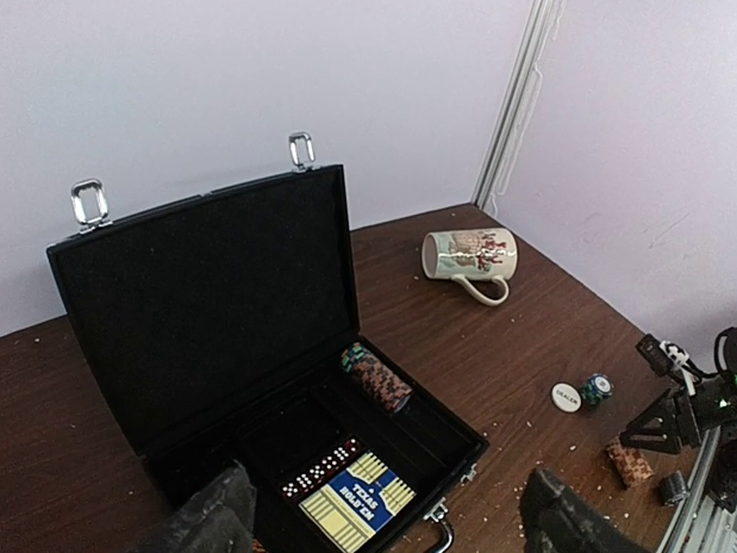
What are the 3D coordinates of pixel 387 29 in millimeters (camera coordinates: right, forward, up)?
(26, 537, 380)

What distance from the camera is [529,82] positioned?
0.769 meters

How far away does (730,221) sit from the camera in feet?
1.671

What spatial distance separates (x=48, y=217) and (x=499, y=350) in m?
0.638

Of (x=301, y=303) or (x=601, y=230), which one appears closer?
(x=301, y=303)

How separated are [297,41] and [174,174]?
0.240 m

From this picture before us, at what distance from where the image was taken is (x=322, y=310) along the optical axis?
456 millimetres

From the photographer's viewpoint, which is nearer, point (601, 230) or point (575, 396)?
point (575, 396)

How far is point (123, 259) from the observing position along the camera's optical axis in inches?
11.10

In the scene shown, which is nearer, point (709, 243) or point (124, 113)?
point (124, 113)

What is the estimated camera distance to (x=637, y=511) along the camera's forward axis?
359mm

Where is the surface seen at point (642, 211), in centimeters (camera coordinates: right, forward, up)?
(53.8, 65.8, 13.2)

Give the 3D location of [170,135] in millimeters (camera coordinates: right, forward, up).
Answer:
(-249, 444, 178)

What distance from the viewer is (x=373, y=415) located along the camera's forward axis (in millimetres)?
413

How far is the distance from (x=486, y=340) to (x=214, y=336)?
0.381 m

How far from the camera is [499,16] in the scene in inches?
25.37

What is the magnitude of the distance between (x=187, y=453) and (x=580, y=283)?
0.751m

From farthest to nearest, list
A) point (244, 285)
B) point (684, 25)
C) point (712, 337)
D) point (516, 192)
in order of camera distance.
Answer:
point (516, 192), point (712, 337), point (684, 25), point (244, 285)

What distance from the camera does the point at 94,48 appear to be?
0.321m

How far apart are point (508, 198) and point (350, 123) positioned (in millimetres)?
483

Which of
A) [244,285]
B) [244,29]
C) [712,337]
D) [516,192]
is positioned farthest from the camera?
[516,192]

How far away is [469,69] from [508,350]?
1.730ft

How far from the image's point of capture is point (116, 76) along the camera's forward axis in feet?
1.170
